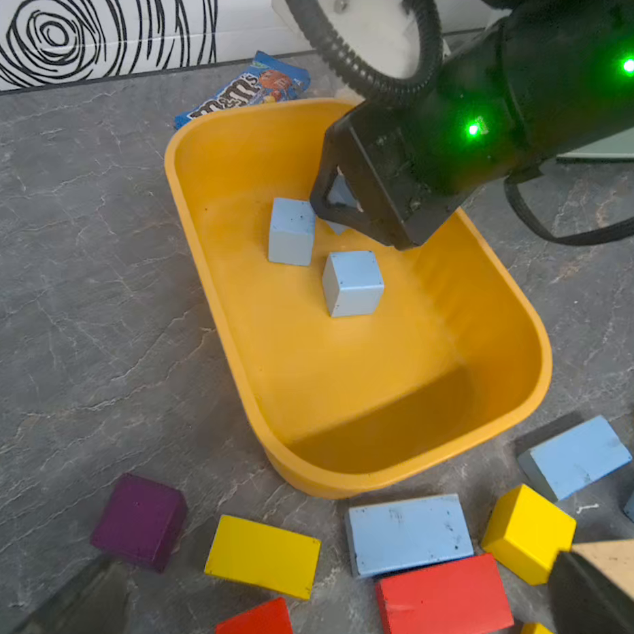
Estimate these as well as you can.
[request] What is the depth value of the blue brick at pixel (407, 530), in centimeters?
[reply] Somewhere near 22.8 centimeters.
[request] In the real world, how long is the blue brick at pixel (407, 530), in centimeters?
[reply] Looks like 6.1 centimeters.
